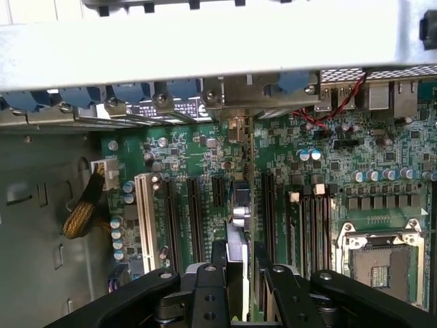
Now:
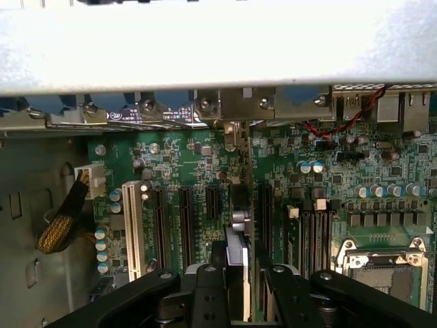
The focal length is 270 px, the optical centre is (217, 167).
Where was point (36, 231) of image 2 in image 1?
[60, 218]
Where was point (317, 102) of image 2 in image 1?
[307, 90]
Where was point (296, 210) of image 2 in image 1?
[297, 194]
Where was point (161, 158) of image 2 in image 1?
[169, 151]
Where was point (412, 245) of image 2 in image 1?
[408, 226]
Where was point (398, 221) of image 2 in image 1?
[394, 204]
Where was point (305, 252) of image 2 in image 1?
[307, 235]
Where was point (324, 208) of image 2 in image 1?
[323, 192]
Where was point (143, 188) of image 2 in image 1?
[153, 180]
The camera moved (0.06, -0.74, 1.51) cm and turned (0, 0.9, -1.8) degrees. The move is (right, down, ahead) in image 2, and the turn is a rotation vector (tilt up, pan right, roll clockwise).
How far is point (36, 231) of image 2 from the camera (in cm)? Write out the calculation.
Same point in image 1: (60, 218)
Lens distortion: small
Corrected for the turn = (60, 218) rotated by (0, -0.9, 1.8) degrees = (53, 213)
Shift in y = 213 − 231 = -18 px
Pixels from centre = 213 − 167 = 46 px
Depth = (focal length × move down − pixels from centre × move ahead) / shift = (270 × (-0.74) − 46 × 1.51) / (-18) = (-199.8 − 69.46) / (-18) = -269.26 / (-18) = 15.0 cm
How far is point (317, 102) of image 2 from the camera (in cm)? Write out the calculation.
Same point in image 1: (307, 90)
Lens distortion: small
Corrected for the turn = (307, 90) rotated by (0, -0.9, 1.8) degrees = (305, 93)
Shift in x = 305 − 317 = -12 px
Pixels from centre = 305 − 217 = 88 px
Depth = (focal length × move right − pixels from centre × move ahead) / shift = (270 × 0.06 − 88 × 1.51) / (-12) = (16.2 − 132.88) / (-12) = -116.68 / (-12) = 9.7 cm
